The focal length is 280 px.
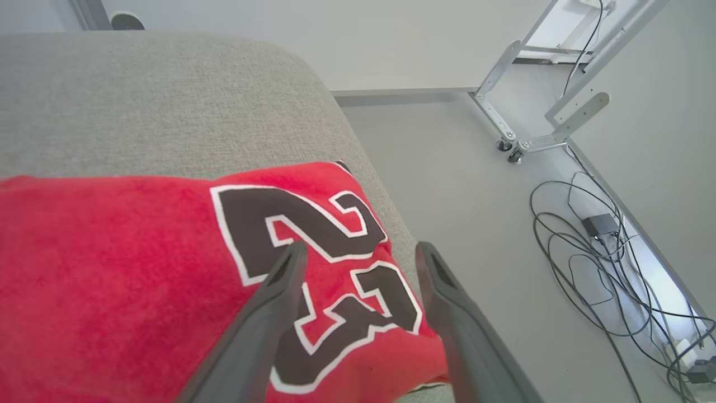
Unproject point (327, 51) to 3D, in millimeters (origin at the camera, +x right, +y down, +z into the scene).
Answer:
(-65, -330, 612)

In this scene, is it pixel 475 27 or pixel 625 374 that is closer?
pixel 625 374

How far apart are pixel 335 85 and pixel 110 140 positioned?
589 millimetres

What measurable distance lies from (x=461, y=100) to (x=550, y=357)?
765mm

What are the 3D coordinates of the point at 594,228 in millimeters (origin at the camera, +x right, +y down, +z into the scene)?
(634, 76, 718)

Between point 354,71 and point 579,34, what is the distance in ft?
3.898

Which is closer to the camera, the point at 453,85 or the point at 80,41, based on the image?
the point at 80,41

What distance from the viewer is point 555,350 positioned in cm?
53.1

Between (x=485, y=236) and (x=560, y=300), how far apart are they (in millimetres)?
207

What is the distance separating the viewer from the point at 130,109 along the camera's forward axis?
0.666ft

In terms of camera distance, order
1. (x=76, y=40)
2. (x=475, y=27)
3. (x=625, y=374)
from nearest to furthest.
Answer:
(x=76, y=40)
(x=625, y=374)
(x=475, y=27)

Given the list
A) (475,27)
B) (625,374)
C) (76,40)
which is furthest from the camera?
(475,27)

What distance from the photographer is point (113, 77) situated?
218 millimetres

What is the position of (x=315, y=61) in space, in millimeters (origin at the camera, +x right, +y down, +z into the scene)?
(-92, -313, 621)

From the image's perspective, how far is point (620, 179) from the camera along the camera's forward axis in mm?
720

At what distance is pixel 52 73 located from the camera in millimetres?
202

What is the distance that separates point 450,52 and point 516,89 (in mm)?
503

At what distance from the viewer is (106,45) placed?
0.793ft

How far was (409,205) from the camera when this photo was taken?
645 mm

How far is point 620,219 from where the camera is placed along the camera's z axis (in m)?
0.773

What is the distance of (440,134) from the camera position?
0.816 meters

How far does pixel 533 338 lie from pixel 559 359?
0.197 feet

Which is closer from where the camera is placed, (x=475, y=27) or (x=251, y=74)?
(x=251, y=74)
